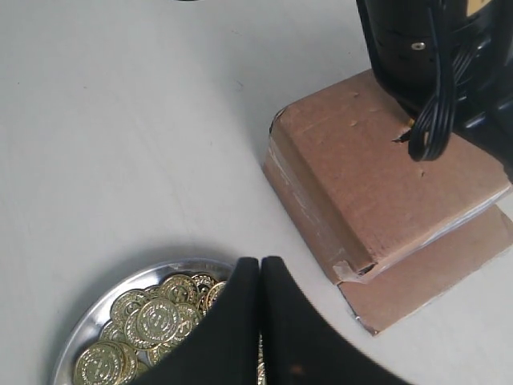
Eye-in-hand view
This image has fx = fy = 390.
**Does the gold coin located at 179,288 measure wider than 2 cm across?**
yes

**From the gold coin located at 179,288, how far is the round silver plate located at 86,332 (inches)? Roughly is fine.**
About 3 in apart.

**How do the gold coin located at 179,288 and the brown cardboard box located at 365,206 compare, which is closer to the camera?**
The closer one is the brown cardboard box.

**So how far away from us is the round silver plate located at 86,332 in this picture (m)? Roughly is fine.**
Approximately 0.32 m.

